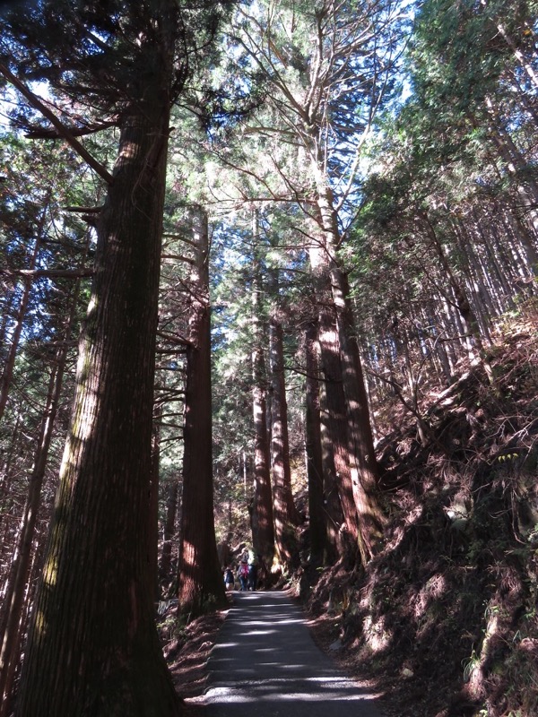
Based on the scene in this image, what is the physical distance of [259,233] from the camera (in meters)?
12.8

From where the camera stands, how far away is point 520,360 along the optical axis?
647 centimetres

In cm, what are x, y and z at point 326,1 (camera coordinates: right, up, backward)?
(130, 803, -1008)

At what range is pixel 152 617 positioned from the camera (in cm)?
397

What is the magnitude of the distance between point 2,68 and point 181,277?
34.1 feet

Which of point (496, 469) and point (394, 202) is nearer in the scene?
point (496, 469)

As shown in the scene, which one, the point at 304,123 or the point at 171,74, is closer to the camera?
the point at 171,74

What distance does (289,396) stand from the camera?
31062 millimetres

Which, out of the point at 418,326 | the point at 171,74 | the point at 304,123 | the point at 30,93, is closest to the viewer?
the point at 30,93

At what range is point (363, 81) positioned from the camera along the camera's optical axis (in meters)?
11.8

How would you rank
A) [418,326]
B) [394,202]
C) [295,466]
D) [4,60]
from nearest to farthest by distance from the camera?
[4,60], [394,202], [418,326], [295,466]

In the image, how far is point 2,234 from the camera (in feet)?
28.6

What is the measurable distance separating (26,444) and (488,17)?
13385 millimetres

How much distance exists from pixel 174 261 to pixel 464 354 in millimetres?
9065

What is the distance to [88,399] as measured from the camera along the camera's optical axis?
4.11 m

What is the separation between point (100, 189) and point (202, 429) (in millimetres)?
6019

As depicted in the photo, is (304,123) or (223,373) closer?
(304,123)

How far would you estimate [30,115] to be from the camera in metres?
6.81

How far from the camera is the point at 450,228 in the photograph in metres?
7.86

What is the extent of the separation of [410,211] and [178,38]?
14.1 ft

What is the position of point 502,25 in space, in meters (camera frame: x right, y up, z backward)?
(3.57, 5.09, -6.86)

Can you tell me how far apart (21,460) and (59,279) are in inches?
360

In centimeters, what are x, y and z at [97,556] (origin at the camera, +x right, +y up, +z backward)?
(-138, -159, -362)
